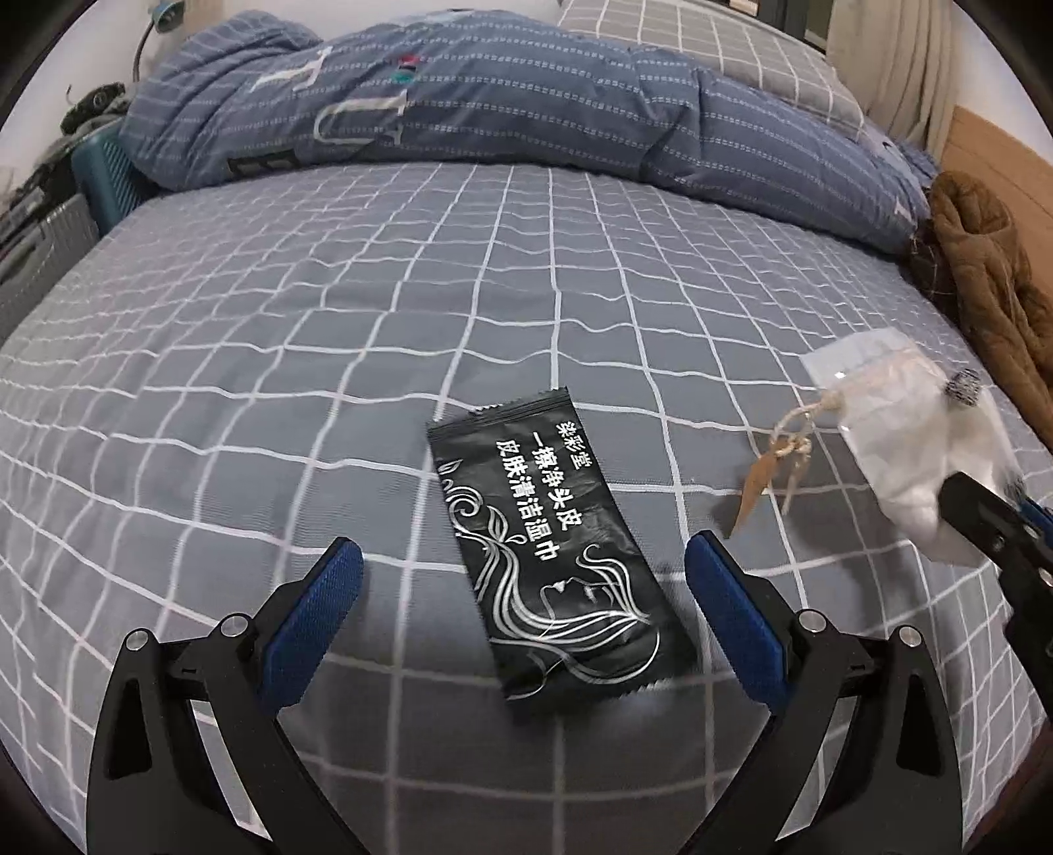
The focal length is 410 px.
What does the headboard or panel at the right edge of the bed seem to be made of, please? It seems to be made of wood or a wood-like material.
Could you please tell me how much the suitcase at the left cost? I can't tell from the photo how much it cost.
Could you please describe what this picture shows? A gripper with blue-padded jaws is positioned over a bed with a grey and white checked sheet, where a black packet with Chinese writing lies between the jaws, another gripper is by a whitish pouch on the right, and a rolled-up blue quilt is at the back.
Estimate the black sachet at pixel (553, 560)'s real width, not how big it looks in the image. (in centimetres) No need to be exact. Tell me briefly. Around 6 centimetres, I'd say.
